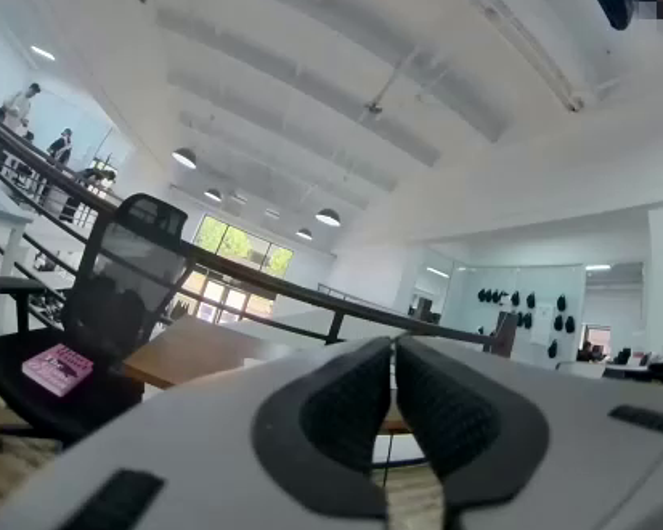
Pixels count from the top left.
- how far away is pixel (461,209) from the camera in this shot
- 2.87 meters
- how far away is pixel (387,29) from the camera in this shot
- 1.78 meters
- pixel (275,334) or pixel (254,65) nearer to camera
- Pixel (275,334)
- How far away from the viewer does pixel (203,129) sit?
- 4.94 meters
- Give the depth of pixel (455,95) relative to the camera.
- 2.19 meters
- Please report the distance between the lens and pixel (435,60).
- 1.89 meters
- Please determine how far apart pixel (203,129) and pixel (275,334) are.
- 5.11 meters
- Determine the distance from pixel (254,65) to pixel (387,29).
- 2.16 meters
